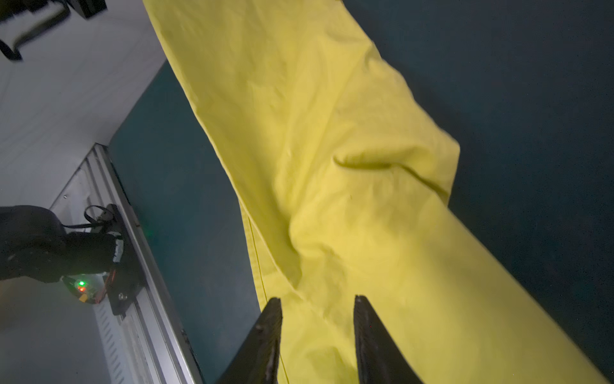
- range to the pants at pixel 332,166 (centimeters): 18.4
- Wrist camera up/down from the tool axis toward the pants at pixel 332,166: up
- the pants at pixel 332,166 lateral side vs the fingertips: right
